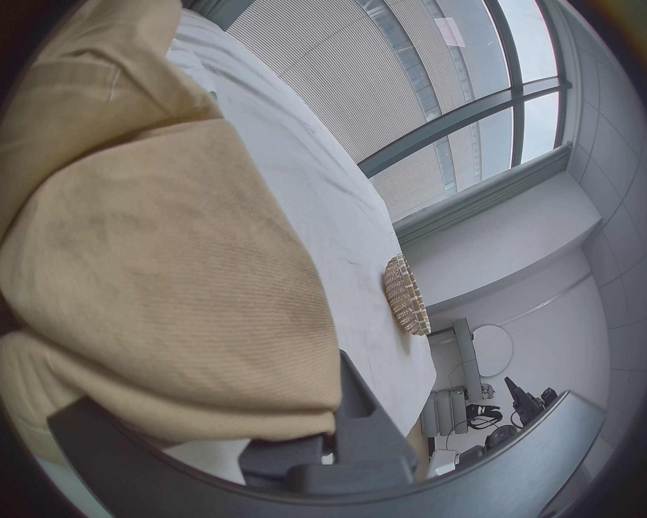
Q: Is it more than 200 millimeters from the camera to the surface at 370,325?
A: yes
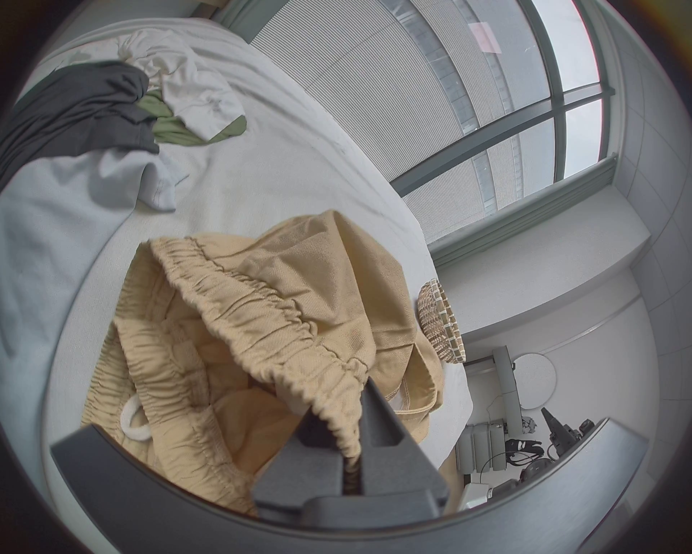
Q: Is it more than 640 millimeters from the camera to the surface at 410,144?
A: yes
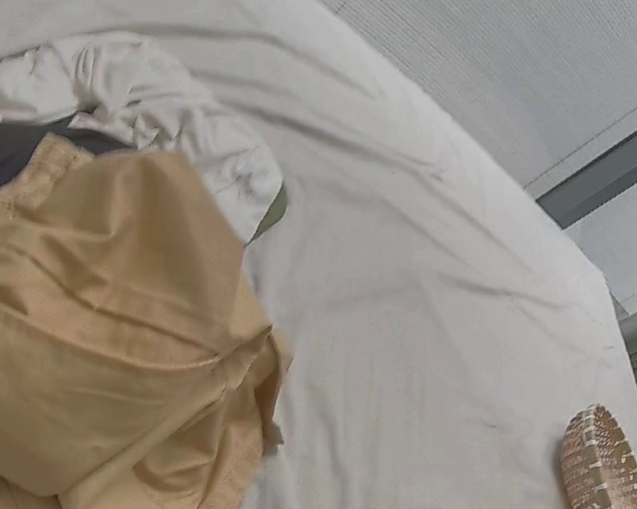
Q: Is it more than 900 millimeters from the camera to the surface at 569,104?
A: yes
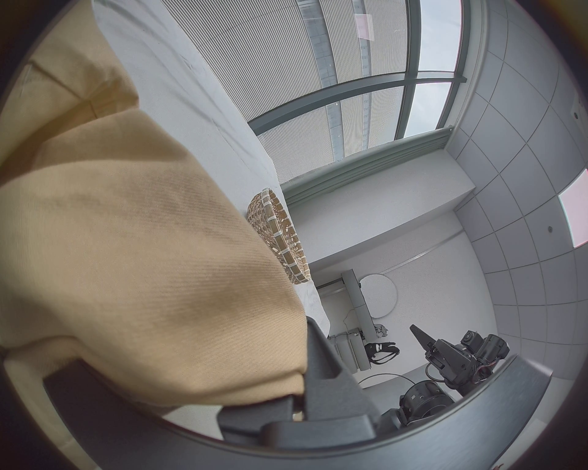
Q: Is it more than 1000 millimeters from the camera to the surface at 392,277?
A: yes
